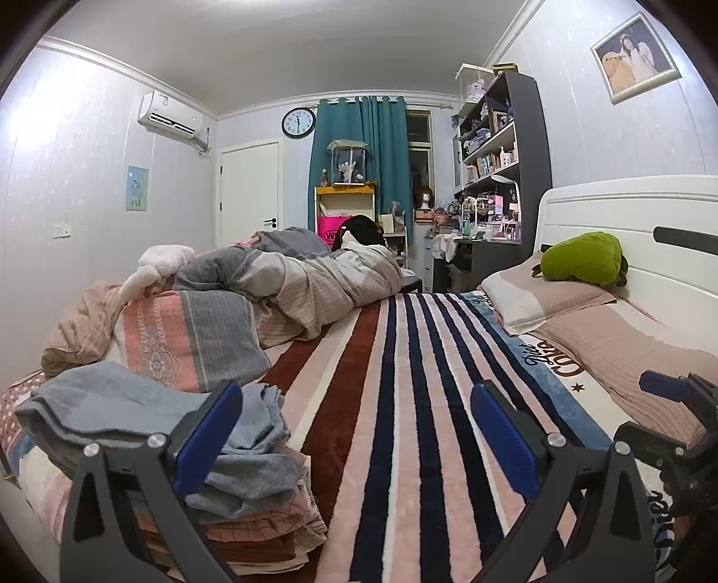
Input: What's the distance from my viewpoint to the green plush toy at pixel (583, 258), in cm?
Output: 73.2 cm, roughly.
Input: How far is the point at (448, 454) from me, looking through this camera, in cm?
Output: Approximately 35.5 cm.
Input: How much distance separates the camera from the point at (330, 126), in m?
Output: About 2.695 m from the camera.
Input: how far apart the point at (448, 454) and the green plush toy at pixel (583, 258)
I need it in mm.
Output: roughly 871 mm
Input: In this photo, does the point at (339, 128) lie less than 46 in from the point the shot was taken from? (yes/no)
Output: No
